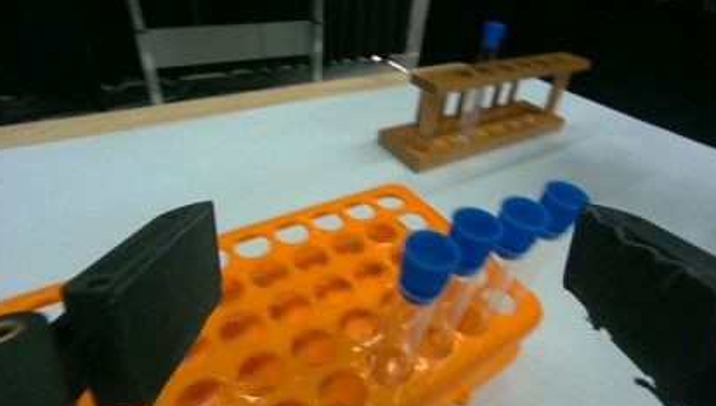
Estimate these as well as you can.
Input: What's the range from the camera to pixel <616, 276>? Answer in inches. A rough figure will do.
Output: Roughly 3 in from the viewpoint.
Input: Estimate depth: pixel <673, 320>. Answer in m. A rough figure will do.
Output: Approximately 0.06 m.
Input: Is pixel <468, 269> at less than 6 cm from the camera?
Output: No.
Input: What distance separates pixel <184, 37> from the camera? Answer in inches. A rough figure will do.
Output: The depth is 60 in.
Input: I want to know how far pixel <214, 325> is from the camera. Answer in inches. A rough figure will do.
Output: That's 6 in.
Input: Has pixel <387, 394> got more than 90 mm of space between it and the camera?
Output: Yes.
